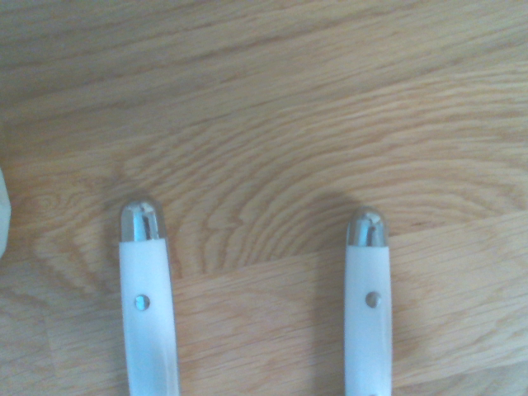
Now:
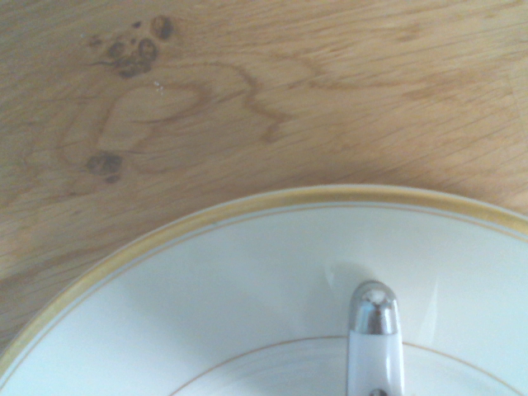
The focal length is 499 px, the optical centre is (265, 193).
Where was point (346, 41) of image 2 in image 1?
out of view
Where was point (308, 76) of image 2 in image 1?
out of view
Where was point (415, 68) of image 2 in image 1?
out of view
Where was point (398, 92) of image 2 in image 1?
out of view
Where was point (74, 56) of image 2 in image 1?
out of view
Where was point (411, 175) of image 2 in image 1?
out of view
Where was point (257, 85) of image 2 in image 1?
out of view
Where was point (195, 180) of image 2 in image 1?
out of view
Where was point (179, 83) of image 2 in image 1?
out of view
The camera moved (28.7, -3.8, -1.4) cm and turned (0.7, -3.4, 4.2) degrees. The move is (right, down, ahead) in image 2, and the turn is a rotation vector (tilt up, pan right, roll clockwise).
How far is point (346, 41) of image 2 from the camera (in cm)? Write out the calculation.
In image 1: out of view, so can't triangulate
Estimated depth ≈ 17.7 cm
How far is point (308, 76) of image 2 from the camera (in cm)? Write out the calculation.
In image 1: out of view, so can't triangulate
Estimated depth ≈ 17.7 cm
